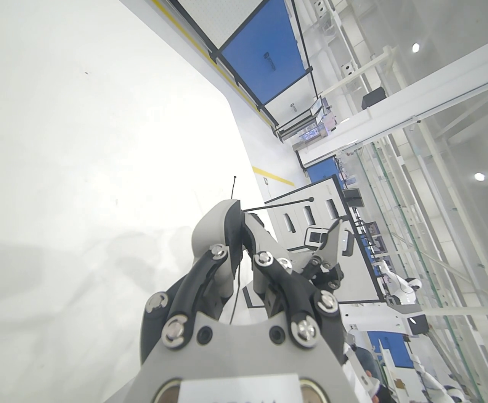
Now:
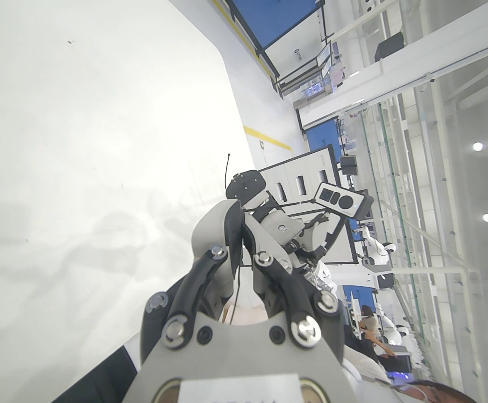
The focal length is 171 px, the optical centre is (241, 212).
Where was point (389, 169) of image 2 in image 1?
[395, 201]
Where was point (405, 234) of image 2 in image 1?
[427, 268]
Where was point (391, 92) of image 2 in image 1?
[382, 132]
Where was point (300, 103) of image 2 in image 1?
[299, 145]
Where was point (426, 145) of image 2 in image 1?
[427, 177]
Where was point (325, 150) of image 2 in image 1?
[330, 180]
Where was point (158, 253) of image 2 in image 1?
[153, 276]
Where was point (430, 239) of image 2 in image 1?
[456, 274]
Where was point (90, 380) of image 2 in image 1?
out of view
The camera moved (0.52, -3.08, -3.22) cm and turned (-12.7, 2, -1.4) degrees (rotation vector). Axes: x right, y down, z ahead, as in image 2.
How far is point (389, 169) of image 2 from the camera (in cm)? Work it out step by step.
Same point in image 1: (395, 201)
Lens distortion: small
Without the rotation = (395, 201) rotated by (12.7, -2, 1.4) degrees = (391, 167)
Parallax in x = 391 - 389 = 2 px, too small to triangulate
Depth by eye ~ 380.3 cm
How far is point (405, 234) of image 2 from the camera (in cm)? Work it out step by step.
Same point in image 1: (427, 268)
Lens distortion: small
Without the rotation = (427, 268) rotated by (12.7, -2, 1.4) degrees = (405, 231)
Parallax in y = 231 - 234 = -3 px, too small to triangulate
Depth by eye ~ 393.4 cm
